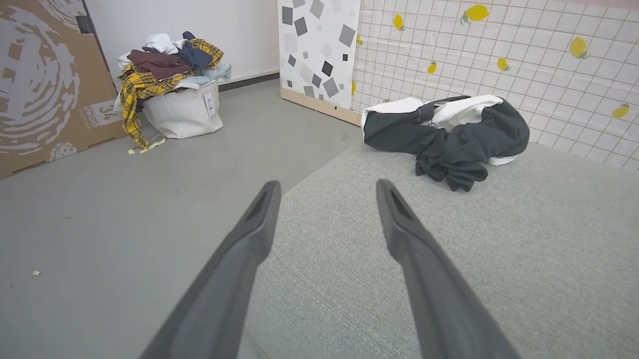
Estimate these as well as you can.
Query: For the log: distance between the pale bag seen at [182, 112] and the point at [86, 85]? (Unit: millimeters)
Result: 370 millimeters.
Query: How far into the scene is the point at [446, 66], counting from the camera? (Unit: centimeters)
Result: 92.3 centimeters.
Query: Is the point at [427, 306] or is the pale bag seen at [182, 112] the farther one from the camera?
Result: The pale bag seen at [182, 112].
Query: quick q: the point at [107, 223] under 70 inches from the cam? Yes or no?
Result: Yes.
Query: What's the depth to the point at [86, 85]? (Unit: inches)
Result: 37.2 inches.
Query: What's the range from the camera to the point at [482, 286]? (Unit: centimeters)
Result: 22.0 centimeters.
